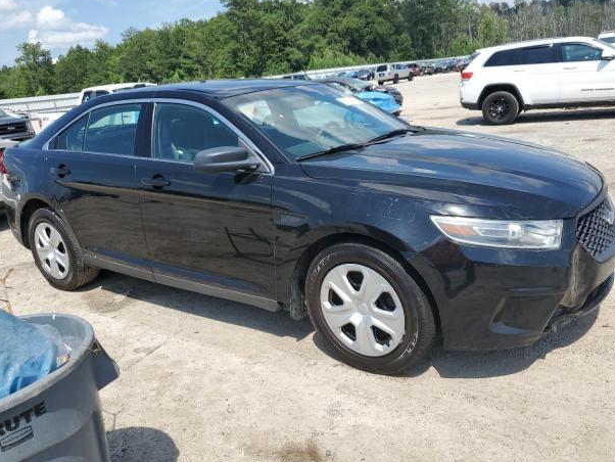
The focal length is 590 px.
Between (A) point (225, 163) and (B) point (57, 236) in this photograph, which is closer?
(A) point (225, 163)

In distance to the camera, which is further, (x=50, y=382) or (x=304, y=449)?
(x=304, y=449)

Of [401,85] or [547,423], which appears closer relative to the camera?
[547,423]

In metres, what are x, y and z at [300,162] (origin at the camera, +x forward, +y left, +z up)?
(3.57, 0.04, 0.41)

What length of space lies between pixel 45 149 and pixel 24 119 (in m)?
13.3

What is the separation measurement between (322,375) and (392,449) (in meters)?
0.77

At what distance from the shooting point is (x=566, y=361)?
341cm

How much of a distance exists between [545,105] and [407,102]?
479 inches

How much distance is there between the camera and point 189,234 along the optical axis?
400cm

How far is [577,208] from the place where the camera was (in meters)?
3.10

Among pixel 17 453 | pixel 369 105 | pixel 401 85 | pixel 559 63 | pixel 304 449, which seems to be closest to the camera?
pixel 17 453

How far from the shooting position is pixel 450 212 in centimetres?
299

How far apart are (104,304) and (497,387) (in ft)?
10.6

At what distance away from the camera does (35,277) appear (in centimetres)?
578

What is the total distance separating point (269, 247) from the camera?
360cm

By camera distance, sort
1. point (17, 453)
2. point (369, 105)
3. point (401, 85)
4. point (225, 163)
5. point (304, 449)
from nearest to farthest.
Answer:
point (17, 453), point (304, 449), point (225, 163), point (369, 105), point (401, 85)

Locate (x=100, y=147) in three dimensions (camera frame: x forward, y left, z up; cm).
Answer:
(464, 162, 65)

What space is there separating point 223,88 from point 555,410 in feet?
9.63

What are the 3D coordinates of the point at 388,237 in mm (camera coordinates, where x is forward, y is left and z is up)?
(3088, -422, -34)

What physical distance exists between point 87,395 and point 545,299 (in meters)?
2.15

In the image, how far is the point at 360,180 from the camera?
10.8ft

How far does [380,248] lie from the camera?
125 inches

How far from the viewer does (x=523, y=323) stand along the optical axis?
9.86 feet
